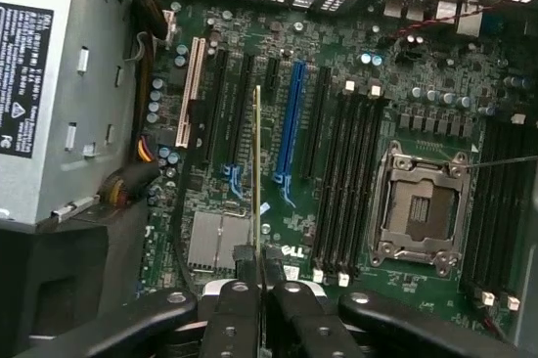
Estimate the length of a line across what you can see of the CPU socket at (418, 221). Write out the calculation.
Real size: about 8.2 cm
Endpoints: (412, 260), (428, 160)
Size in pixels = sqrt((428 - 412)^2 + (260 - 160)^2) = 101 px
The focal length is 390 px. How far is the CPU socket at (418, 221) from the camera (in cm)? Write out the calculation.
Distance from the camera = focal length * real size / size in pixels = 390 * 8.2 / 101 = 31.7 cm
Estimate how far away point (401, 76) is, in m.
0.315
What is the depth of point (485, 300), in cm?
29.4
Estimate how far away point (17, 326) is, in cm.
16.3
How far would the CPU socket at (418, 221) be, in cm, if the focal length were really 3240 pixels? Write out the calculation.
Distance from the camera = focal length * real size / size in pixels = 3240 * 8.2 / 101 = 263.0 cm
